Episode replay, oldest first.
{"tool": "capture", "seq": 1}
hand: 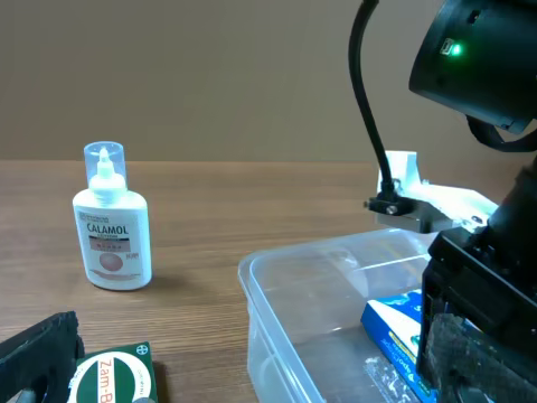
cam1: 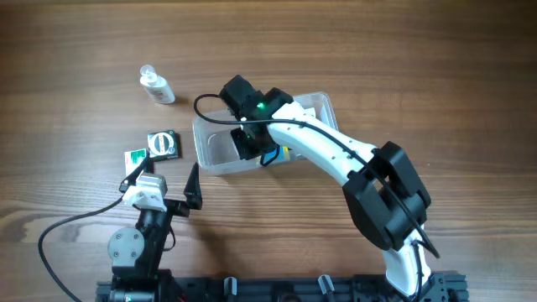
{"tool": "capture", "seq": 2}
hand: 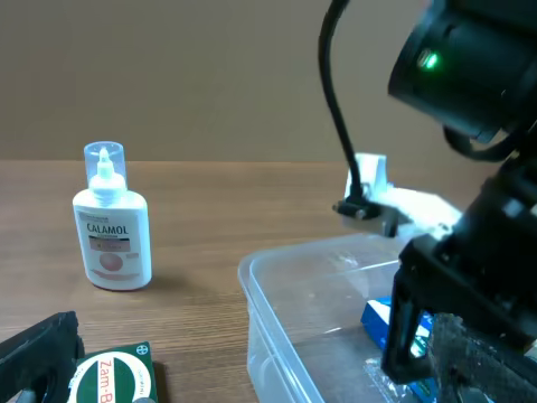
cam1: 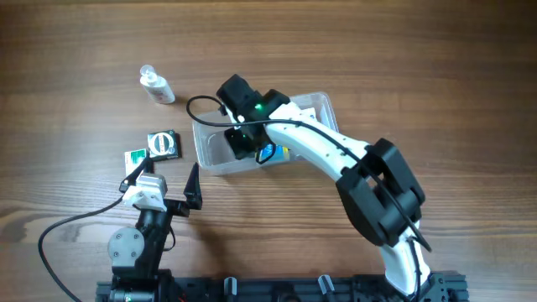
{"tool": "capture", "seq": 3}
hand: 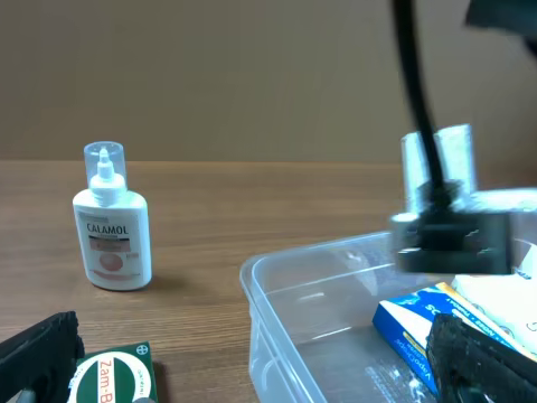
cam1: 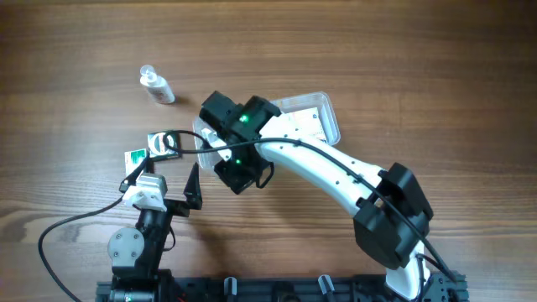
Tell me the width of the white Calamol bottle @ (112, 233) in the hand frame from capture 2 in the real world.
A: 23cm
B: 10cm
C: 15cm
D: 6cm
D

